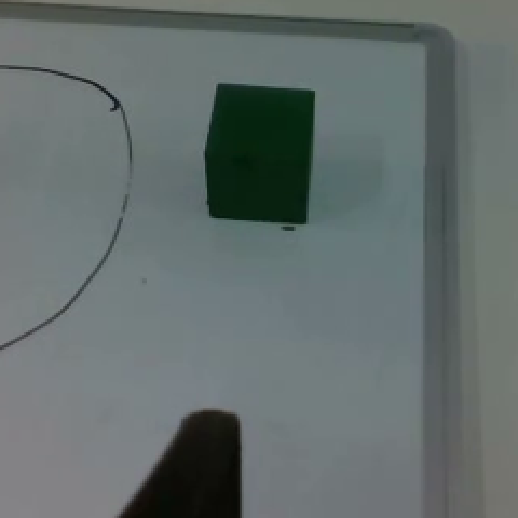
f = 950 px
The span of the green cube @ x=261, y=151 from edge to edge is 5.1 cm.
